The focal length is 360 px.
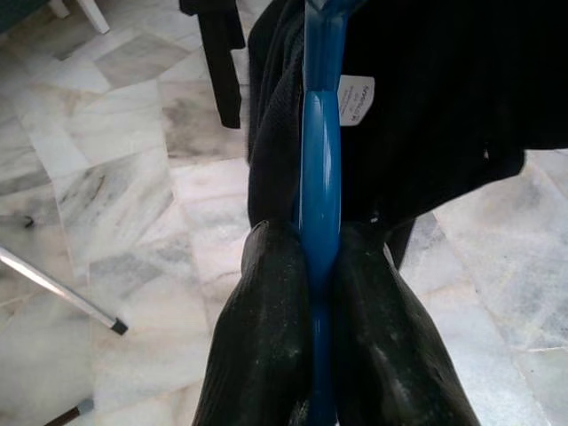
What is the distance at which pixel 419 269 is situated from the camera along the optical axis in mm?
823

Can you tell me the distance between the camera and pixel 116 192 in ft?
3.19

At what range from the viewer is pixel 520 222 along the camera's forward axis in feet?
2.84

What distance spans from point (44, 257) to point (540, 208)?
4.069 ft

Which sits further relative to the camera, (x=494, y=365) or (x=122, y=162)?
(x=122, y=162)

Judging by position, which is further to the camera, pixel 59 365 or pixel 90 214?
pixel 90 214

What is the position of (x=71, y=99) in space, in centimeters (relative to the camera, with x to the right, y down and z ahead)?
(-71.7, -36.9, 116.6)

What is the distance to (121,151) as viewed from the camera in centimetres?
104.1

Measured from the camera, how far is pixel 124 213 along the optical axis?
93.7 centimetres

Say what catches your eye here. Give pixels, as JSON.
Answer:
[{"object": "blue hanger", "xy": [319, 177]}]

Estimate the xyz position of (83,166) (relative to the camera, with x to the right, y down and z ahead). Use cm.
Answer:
(-59.4, -13.2, 102.5)

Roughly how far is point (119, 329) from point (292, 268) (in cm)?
85.0

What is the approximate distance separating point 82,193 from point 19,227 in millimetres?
180

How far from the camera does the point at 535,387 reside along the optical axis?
2.288 feet

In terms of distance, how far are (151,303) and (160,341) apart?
0.290ft

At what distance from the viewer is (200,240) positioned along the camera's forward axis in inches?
34.78

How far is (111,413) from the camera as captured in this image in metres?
0.73

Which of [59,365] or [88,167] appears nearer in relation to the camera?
[59,365]
